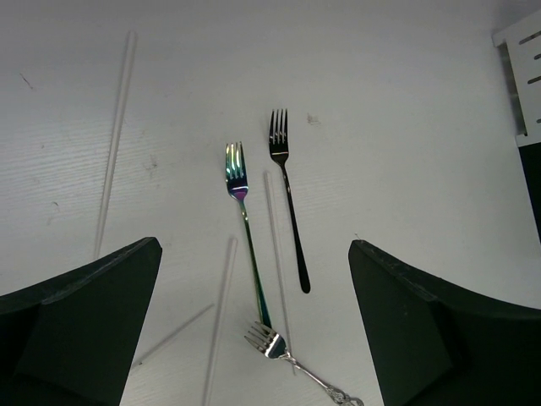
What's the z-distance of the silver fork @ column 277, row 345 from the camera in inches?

Approximately 14.4 in.

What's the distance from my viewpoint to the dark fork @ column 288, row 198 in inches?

I'd estimate 15.1 in.

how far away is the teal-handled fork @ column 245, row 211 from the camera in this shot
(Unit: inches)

Somewhere near 14.4 in.

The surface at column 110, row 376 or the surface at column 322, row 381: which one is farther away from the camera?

The surface at column 322, row 381 is further away.

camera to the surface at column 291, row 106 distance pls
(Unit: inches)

Depth: 15.5 in.

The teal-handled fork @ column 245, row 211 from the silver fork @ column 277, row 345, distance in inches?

~6.0 in

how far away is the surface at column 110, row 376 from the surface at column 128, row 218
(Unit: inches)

approx 9.4 in

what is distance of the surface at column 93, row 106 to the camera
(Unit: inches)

It's 12.5 in away.

